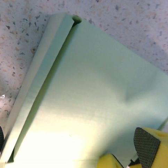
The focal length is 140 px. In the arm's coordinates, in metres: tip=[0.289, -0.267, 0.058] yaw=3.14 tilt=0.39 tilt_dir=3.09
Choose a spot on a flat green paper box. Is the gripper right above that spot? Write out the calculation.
Flat green paper box: at (94, 88)
Where the gripper would land: (64, 126)
Error right in the picture ≈ 0.023 m
Error up in the picture ≈ 0.027 m
Picture right, in the arm's axes = (cos(yaw), sin(yaw)) = (cos(3.14), sin(3.14)) = (-1.000, 0.002)
Picture up, in the arm's axes = (-sin(yaw), cos(yaw)) = (-0.002, -1.000)
Move = error right × picture right + error up × picture up = 0.023 × (-1.000, 0.002) + 0.027 × (-0.002, -1.000) = (-0.023, -0.027) m
Target = tip + move = (0.289, -0.267) + (-0.023, -0.027) = (0.266, -0.294) m
Distance to move = √((-0.023)² + (-0.027)²) = 0.035 m
Lined up (within 0.02 m)? 0.035 ≥ 0.02, so no
